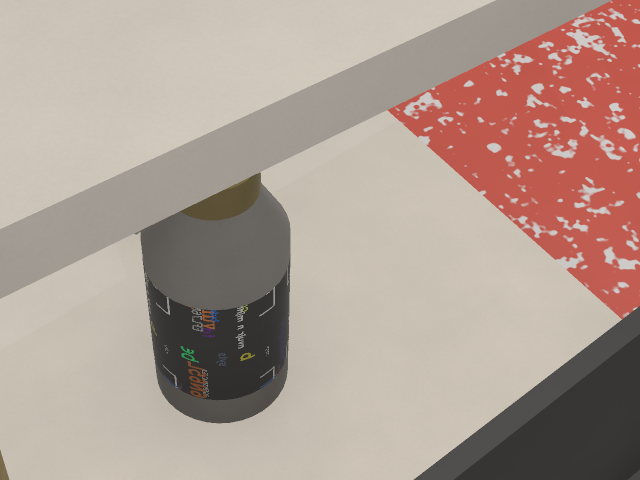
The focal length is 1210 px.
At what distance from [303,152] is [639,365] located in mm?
217

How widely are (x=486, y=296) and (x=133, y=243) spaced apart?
14.6 centimetres

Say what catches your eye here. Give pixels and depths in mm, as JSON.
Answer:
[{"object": "bottle", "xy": [220, 302], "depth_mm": 389}]

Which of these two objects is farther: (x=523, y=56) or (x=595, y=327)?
(x=523, y=56)

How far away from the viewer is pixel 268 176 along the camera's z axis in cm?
52.6

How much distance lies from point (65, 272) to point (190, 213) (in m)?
0.130

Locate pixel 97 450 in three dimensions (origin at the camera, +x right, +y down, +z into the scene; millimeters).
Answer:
(-79, 75, 431)

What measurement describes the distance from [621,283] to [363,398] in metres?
0.134

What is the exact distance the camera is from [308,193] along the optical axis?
20.47 inches

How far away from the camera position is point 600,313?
481 mm

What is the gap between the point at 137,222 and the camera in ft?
0.706

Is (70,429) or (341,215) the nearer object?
(70,429)

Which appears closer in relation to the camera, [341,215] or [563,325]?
[563,325]

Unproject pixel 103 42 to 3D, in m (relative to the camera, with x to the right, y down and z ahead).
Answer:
(-0.041, -0.037, 0.227)

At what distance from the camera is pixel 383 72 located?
23.2 centimetres

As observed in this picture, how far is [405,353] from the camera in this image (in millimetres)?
464

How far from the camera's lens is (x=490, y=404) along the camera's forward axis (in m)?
0.450

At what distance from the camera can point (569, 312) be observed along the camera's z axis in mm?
481
